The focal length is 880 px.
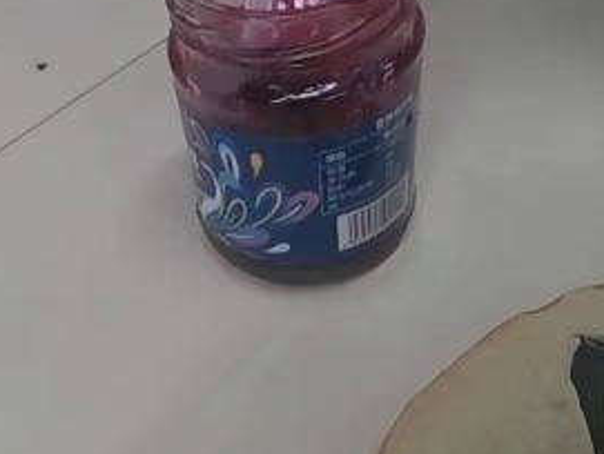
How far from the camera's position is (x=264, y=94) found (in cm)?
18.2

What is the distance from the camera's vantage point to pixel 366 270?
22.7 centimetres

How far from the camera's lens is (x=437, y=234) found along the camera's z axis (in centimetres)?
23.4

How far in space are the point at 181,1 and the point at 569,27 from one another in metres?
0.155

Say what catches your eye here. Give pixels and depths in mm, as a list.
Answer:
- jar (295,87): 181 mm

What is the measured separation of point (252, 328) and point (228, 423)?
0.028 meters

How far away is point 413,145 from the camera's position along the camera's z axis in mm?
213

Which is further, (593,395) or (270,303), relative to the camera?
(270,303)

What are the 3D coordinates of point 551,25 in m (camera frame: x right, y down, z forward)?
(0.078, -0.063, 0.293)

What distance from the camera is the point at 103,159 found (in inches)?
10.44

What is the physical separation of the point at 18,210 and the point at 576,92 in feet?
0.546

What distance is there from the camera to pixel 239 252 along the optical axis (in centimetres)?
22.0

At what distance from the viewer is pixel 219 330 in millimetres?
217

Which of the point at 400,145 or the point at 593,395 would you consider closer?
the point at 593,395

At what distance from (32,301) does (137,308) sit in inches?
1.17

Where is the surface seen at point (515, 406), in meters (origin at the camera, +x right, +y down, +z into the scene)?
(0.043, 0.037, 0.181)

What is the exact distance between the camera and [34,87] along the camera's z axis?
293 mm
